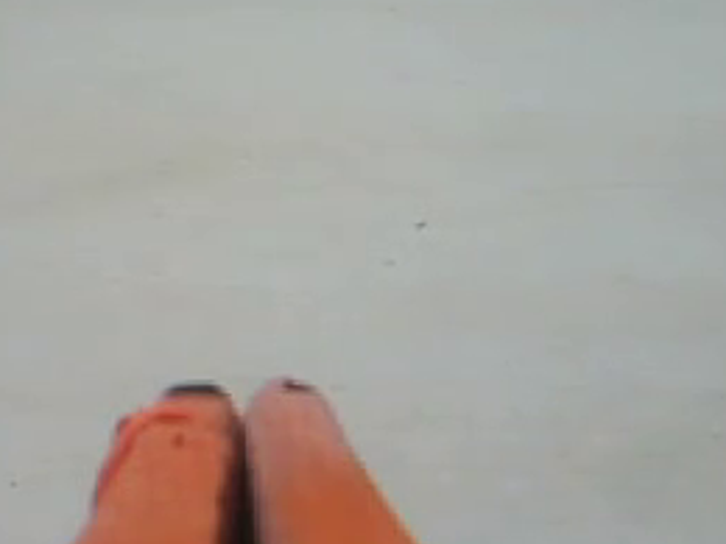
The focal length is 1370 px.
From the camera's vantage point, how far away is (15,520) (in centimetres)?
36.6

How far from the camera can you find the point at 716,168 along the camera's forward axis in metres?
0.538

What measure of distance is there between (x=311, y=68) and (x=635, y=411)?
0.761 feet

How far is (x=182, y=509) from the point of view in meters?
0.094

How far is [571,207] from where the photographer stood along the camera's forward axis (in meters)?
0.510

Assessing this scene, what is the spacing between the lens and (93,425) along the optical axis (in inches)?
15.63

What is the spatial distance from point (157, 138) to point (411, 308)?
0.139m

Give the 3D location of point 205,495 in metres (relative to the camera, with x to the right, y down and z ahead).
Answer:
(-0.011, 0.015, 0.096)

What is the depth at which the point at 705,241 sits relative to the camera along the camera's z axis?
497mm

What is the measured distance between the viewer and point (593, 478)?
39.7 centimetres

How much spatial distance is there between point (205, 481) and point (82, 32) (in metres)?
0.530

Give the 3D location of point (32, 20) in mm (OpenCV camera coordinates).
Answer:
(-151, -114, 609)

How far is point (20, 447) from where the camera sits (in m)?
0.387

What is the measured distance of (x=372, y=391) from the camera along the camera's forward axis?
41.8 cm

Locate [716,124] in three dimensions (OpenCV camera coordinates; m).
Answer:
(0.141, -0.060, 0.567)
